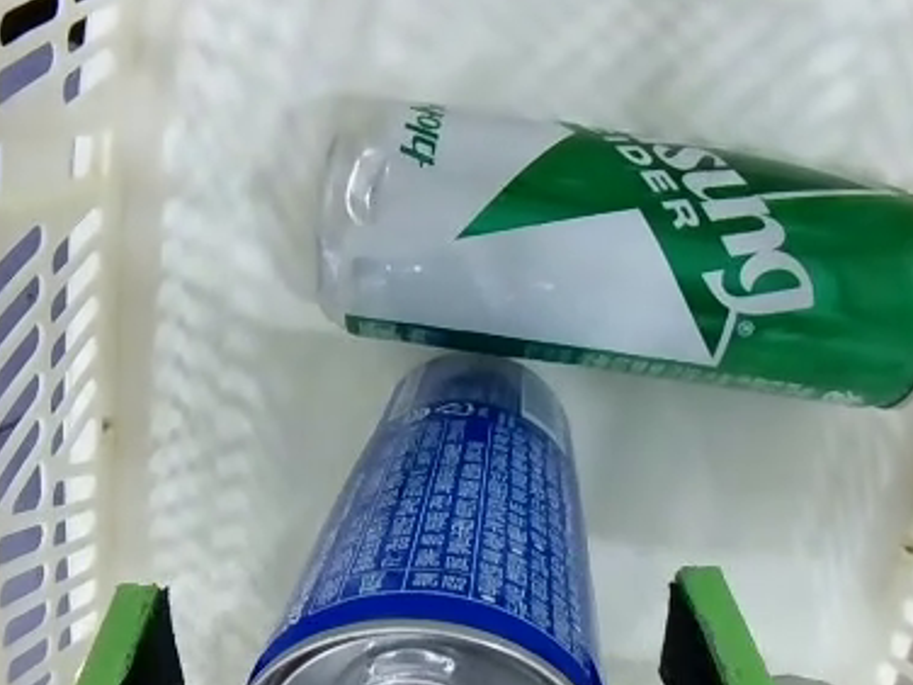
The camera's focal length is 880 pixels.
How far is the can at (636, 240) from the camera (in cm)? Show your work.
True size ≈ 4.7 cm
Edge pixels: (619, 366), (650, 140)
Size in the image = sqrt((650 - 619)^2 + (366 - 140)^2) = 228 px
Distance from the camera = focal length * true size / size in the image = 880 * 4.7 / 228 = 18.1 cm
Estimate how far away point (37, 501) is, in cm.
19.4
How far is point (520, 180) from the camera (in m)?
0.168
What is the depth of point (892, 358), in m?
0.168
